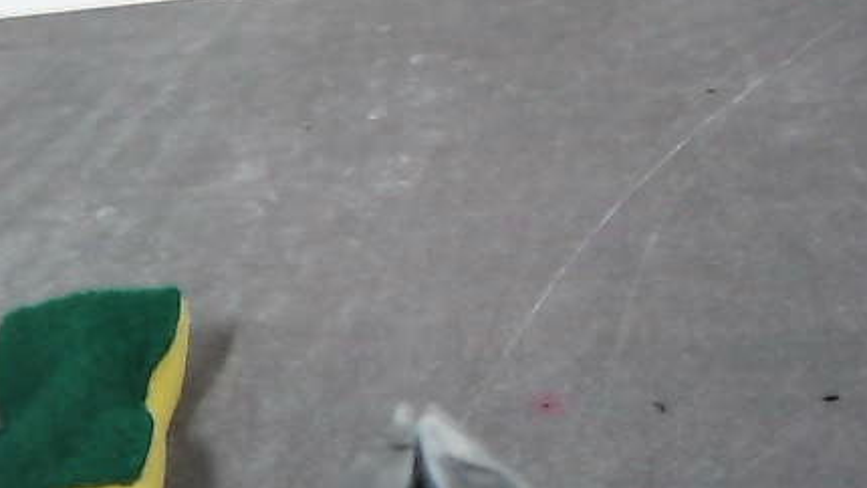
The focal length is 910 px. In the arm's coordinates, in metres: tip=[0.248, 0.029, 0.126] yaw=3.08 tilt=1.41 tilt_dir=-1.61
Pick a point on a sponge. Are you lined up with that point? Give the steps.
Sponge: at (65, 428)
Spot straight below the gripper: below the picture
Gap right in the picture ≈ -0.118 m
Gap up in the picture ≈ 0.112 m
Picture right, in the arm's axes = (cos(yaw), sin(yaw)) = (cos(3.08), sin(3.08)) = (-0.998, 0.062)
Picture up, in the arm's axes = (-sin(yaw), cos(yaw)) = (-0.062, -0.998)
Move = gap right × picture right + gap up × picture up = -0.118 × (-0.998, 0.062) + 0.112 × (-0.062, -0.998) = (0.111, -0.119) m
New position = tip + move = (0.248, 0.029) + (0.111, -0.119) = (0.359, -0.090) m
Distance to move = √(0.111² + (-0.119)²) = 0.163 m
Lined up (within 0.02 m)? 0.163 ≥ 0.02, so no
